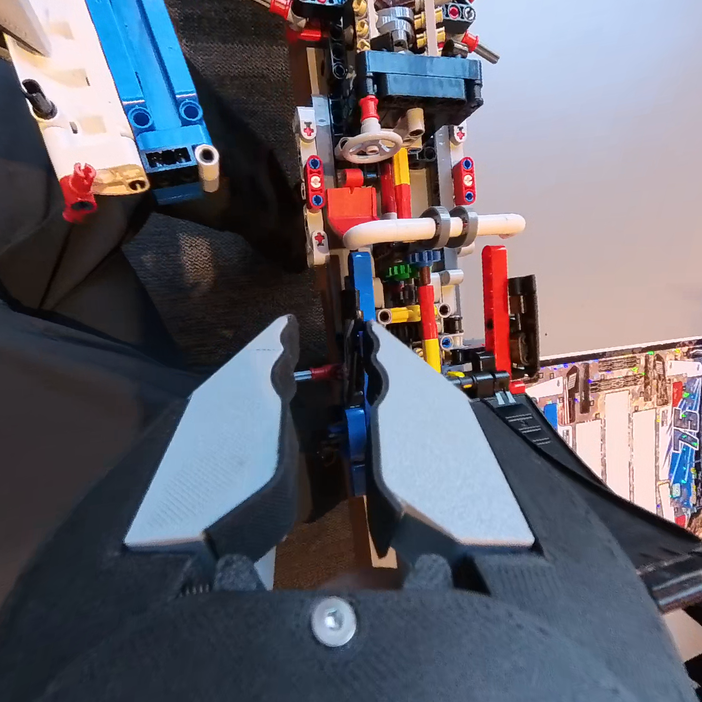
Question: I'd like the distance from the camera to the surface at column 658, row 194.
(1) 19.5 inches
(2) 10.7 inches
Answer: (2)

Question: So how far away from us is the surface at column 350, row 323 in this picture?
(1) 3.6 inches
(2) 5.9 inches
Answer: (2)

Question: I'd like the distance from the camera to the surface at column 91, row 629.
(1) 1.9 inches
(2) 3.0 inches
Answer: (1)

